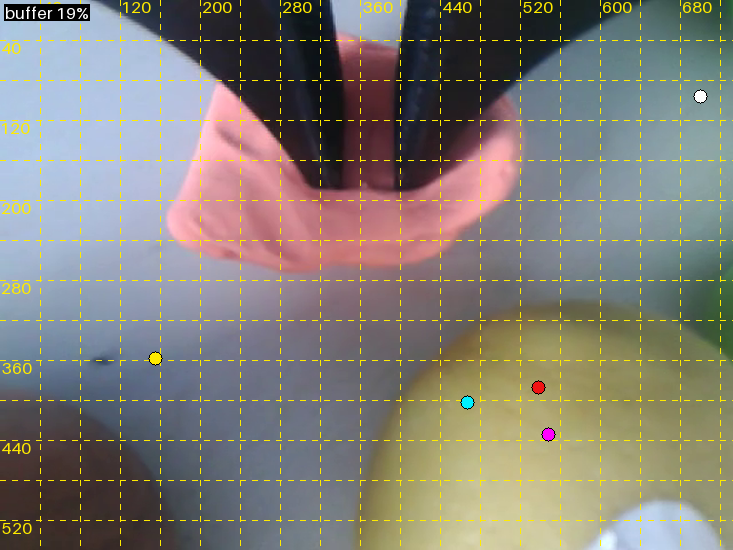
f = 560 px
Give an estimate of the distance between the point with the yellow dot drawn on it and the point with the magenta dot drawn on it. About 94 millimeters, straight-line.
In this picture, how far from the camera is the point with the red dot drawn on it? 72 millimeters.
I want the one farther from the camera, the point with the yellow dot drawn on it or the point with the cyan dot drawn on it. The point with the yellow dot drawn on it is further away.
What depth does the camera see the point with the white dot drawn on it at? Maybe 144 millimeters.
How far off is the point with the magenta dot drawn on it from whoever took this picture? Looks like 68 millimeters.
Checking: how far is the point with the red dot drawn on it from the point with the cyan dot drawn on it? Around 9 millimeters.
